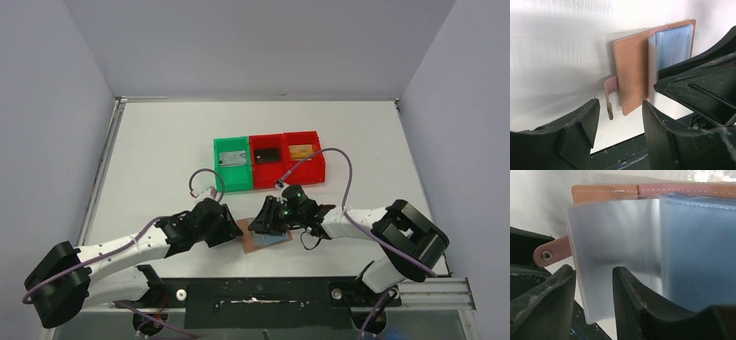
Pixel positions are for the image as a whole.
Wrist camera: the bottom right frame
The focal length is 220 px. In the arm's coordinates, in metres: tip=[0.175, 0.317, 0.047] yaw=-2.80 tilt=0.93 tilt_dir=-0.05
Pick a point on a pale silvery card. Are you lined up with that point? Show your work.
Pale silvery card: pixel (610, 249)
Where the gripper would land, going straight down: (597, 267)
Gap right in the picture ≈ 0.003 m
Gap up in the picture ≈ 0.012 m
Picture right, in the arm's axes = (cos(yaw), sin(yaw)) = (cos(-2.80), sin(-2.80)) = (-0.942, -0.335)
Picture up, in the arm's axes = (-sin(yaw), cos(yaw)) = (0.335, -0.942)
Move = gap right * picture right + gap up * picture up = 0.003 * (-0.942, -0.335) + 0.012 * (0.335, -0.942) = (0.001, -0.012) m
Target = tip + move = (0.175, 0.317) + (0.001, -0.012) = (0.176, 0.305) m
Length of the move = sqrt(0.001^2 + (-0.012)^2) = 0.012 m
Lined up (within 0.02 m)? 0.012 < 0.02, so yes
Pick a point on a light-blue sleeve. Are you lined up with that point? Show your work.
Light-blue sleeve: pixel (718, 255)
Where the gripper would land, going straight down: (597, 267)
Gap right in the picture ≈ 0.062 m
Gap up in the picture ≈ 0.035 m
Picture right, in the arm's axes = (cos(yaw), sin(yaw)) = (cos(-2.80), sin(-2.80)) = (-0.942, -0.335)
Picture up, in the arm's axes = (-sin(yaw), cos(yaw)) = (0.335, -0.942)
Move = gap right * picture right + gap up * picture up = 0.062 * (-0.942, -0.335) + 0.035 * (0.335, -0.942) = (-0.047, -0.054) m
Target = tip + move = (0.175, 0.317) + (-0.047, -0.054) = (0.128, 0.263) m
Length of the move = sqrt((-0.047)^2 + (-0.054)^2) = 0.072 m
Lined up (within 0.02 m)? 0.072 >= 0.02, so no
